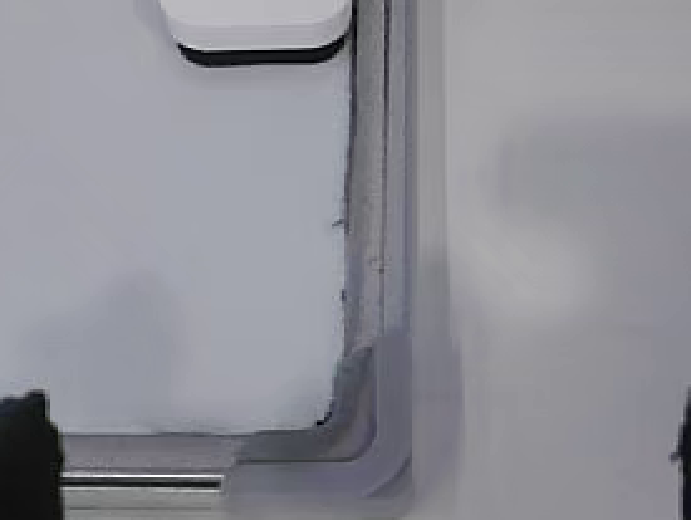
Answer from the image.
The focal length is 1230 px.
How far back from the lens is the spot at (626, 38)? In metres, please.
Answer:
About 0.409 m from the camera.
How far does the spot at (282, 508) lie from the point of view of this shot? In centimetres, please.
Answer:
Looks like 31.3 cm.
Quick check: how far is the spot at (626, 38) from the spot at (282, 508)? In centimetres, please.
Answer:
approx 20.0 cm
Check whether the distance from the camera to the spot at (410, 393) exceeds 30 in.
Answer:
nope
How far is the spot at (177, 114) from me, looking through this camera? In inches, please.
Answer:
Looks like 15.2 in.
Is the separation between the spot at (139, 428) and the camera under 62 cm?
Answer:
yep
